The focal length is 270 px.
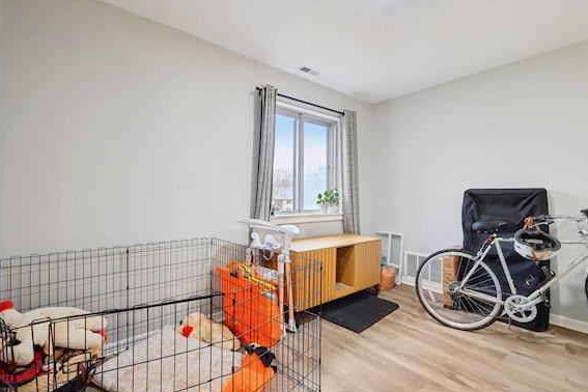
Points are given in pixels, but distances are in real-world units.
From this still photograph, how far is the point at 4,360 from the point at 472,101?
4117mm

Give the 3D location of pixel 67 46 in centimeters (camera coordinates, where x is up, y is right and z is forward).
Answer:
(102, -153, 189)

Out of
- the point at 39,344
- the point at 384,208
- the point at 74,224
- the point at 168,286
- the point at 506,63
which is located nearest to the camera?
the point at 39,344

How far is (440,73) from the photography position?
2925mm

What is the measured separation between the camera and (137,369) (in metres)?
1.71

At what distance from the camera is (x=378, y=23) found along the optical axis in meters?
2.13

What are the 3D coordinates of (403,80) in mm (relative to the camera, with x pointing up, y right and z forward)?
(1373, 1312, 3139)

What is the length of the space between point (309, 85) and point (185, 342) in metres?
2.88

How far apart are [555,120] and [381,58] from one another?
1.72 meters

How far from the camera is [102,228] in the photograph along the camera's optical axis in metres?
2.00

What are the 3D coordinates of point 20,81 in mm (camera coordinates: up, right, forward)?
(716, -1705, 1746)

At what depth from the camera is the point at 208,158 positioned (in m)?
2.49

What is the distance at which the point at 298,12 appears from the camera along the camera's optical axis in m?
2.05

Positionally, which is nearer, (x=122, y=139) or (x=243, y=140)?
(x=122, y=139)

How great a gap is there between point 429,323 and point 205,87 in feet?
9.81

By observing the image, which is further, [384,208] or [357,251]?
[384,208]

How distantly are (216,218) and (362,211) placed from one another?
215cm

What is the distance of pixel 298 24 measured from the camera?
219cm

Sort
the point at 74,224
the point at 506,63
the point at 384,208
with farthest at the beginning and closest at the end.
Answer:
the point at 384,208, the point at 506,63, the point at 74,224

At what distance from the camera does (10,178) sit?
1.72m

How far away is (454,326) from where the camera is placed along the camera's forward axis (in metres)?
2.35

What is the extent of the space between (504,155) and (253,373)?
10.0ft

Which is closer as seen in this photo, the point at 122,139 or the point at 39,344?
the point at 39,344
